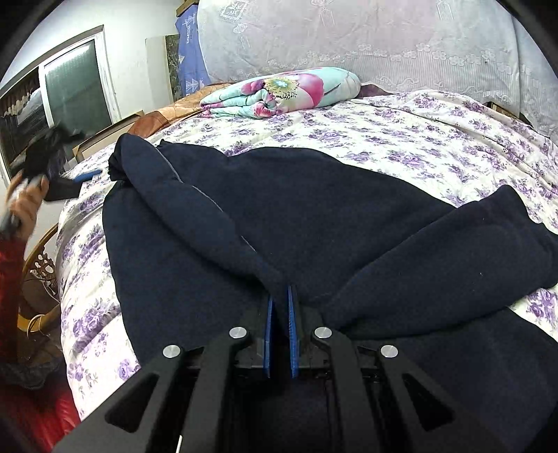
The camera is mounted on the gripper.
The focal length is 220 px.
1. whats closer to the camera the bed at (401, 132) or the dark navy pants at (296, 209)
(a) the dark navy pants (b) the bed
(a) the dark navy pants
2. Report the depth value at the spot at pixel (440, 148).
(a) 46.5 centimetres (b) 31.2 centimetres
(b) 31.2 centimetres
3. How far from the camera would you say the folded quilt at (289, 92) is?
(a) 43.5 centimetres (b) 79.9 centimetres (c) 146.5 centimetres (d) 268.8 centimetres
(a) 43.5 centimetres
4. Let me know the depth of the spot at pixel (302, 65).
(a) 255.9 centimetres (b) 132.0 centimetres (c) 68.1 centimetres (d) 496.3 centimetres
(c) 68.1 centimetres
5. What's the as-the-crow-flies distance from the folded quilt at (289, 92) to the spot at pixel (200, 205)?
(a) 29.1 centimetres (b) 42.9 centimetres
(b) 42.9 centimetres
